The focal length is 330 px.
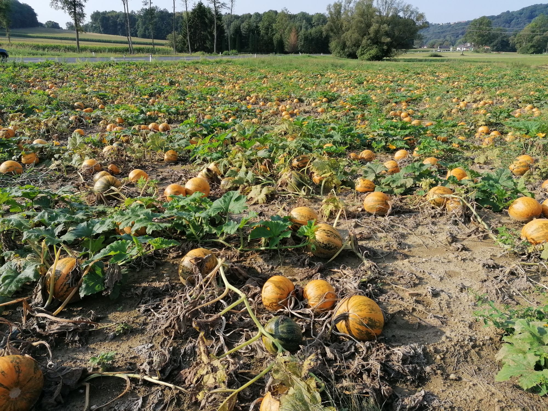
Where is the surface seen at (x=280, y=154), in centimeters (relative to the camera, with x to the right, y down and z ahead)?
(11, -88, 574)

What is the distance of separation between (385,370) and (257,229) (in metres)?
1.62

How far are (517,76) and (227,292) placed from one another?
2213 cm

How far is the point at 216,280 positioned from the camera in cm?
307

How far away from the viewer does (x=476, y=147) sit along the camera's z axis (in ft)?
22.0

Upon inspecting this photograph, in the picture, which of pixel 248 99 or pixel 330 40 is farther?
pixel 330 40

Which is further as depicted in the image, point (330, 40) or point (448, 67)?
point (330, 40)

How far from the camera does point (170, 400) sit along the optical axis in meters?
2.10

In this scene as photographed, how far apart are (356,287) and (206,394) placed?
1493 millimetres

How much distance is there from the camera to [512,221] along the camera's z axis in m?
4.18

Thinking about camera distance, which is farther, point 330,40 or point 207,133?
point 330,40

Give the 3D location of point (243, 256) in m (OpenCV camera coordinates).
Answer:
(-0.32, 0.54, 3.51)

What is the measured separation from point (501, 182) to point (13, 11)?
95710mm

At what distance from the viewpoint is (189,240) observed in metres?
3.62

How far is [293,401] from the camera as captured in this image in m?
1.65

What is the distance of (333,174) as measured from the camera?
16.2 ft

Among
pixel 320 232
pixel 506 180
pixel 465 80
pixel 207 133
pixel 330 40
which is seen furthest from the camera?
pixel 330 40

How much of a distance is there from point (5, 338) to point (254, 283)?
1.87 m

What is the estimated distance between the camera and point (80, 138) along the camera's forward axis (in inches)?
258

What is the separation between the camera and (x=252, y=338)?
2.43m

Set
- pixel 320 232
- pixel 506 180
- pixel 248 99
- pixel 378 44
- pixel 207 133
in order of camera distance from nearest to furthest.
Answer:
pixel 320 232 < pixel 506 180 < pixel 207 133 < pixel 248 99 < pixel 378 44

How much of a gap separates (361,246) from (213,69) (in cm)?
2465

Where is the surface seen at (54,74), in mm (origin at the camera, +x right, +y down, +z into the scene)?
(-11366, -6780, 17281)
